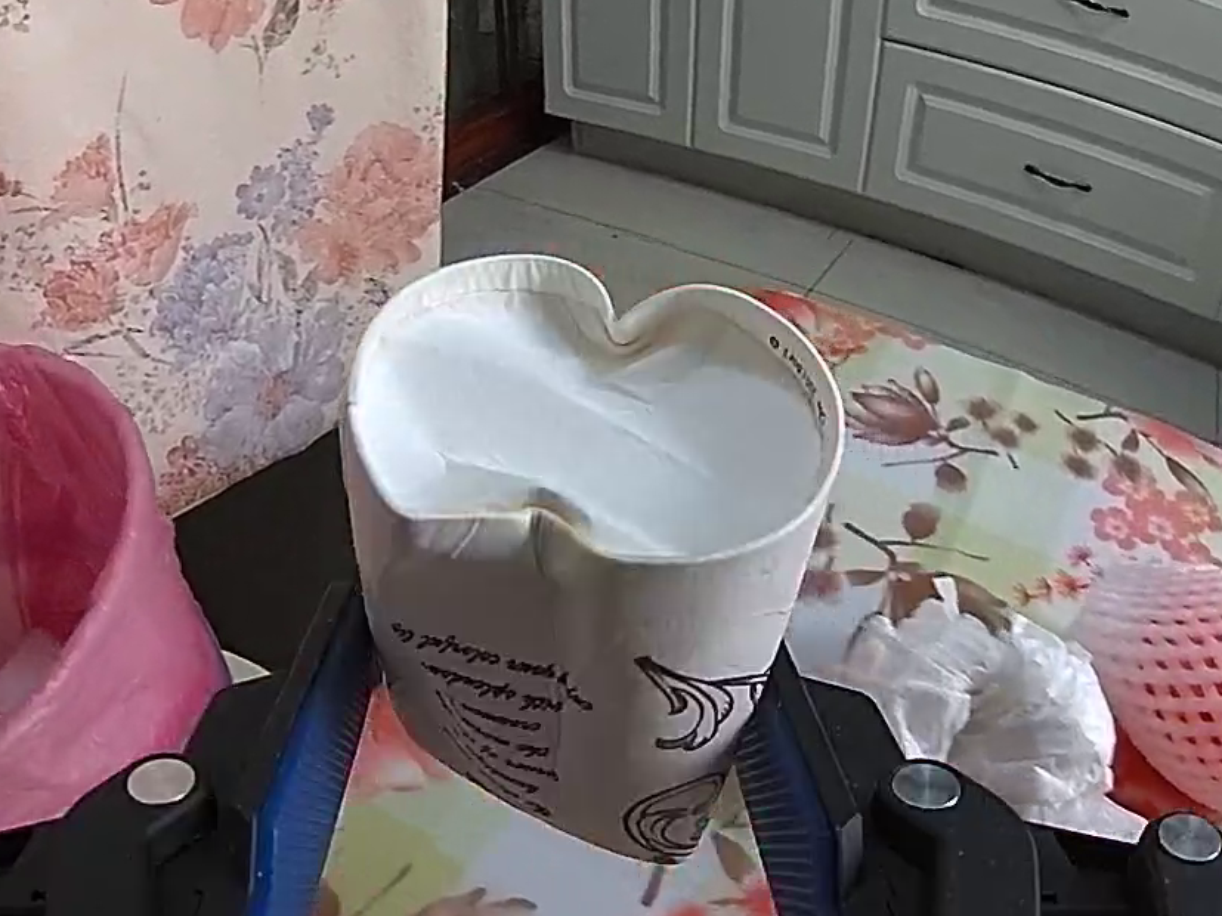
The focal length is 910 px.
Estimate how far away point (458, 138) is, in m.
2.018
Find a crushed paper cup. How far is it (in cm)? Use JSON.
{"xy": [587, 503], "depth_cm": 8.2}
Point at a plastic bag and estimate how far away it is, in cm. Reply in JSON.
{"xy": [1014, 708], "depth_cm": 21.9}
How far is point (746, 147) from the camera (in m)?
1.792
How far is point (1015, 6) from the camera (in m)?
1.296
